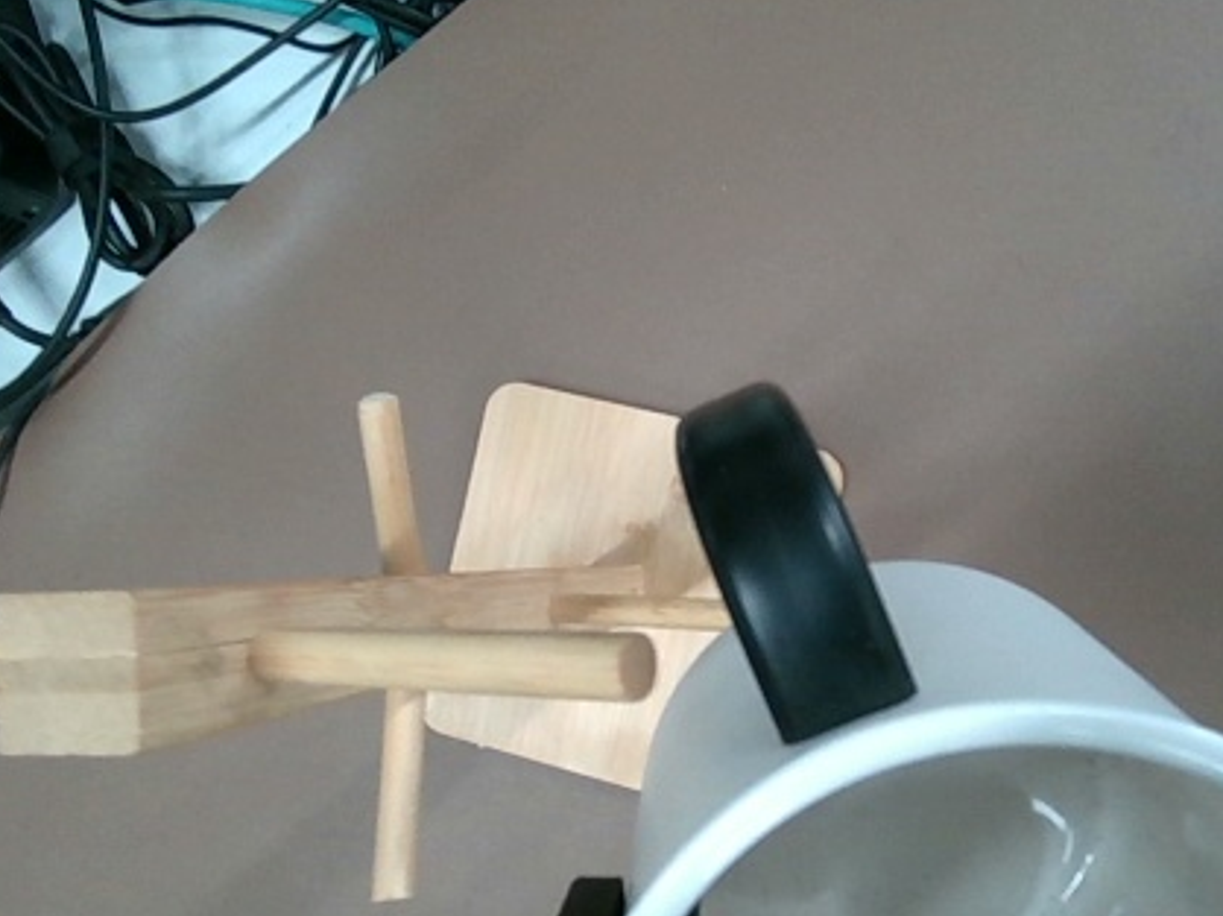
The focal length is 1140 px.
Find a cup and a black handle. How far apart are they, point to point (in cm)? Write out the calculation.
Cup: at (931, 817), depth ≈ 20.2 cm
Black handle: at (788, 563), depth ≈ 12.1 cm
Gap in the image plane ≈ 5.6 cm
Depth gap = 20.2 − 12.1 = 8.1 cm
Distance = √(gap in the image plane² + depth gap²) = √(5.6² + 8.1²) = 9.8 cm
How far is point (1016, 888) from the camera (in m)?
0.200
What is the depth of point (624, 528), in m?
0.493
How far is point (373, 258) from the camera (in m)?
0.530
